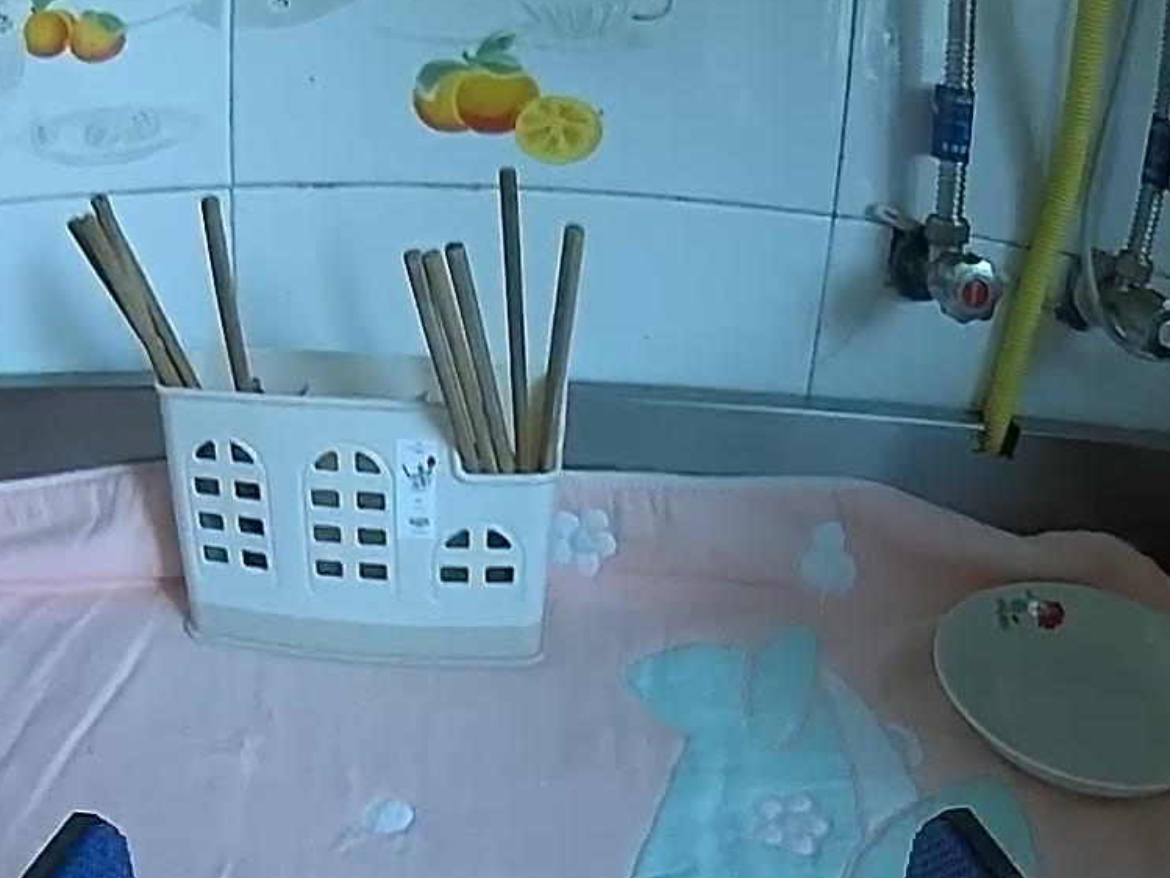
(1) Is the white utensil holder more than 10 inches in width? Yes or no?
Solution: no
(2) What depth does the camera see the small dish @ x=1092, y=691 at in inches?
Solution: 18.1
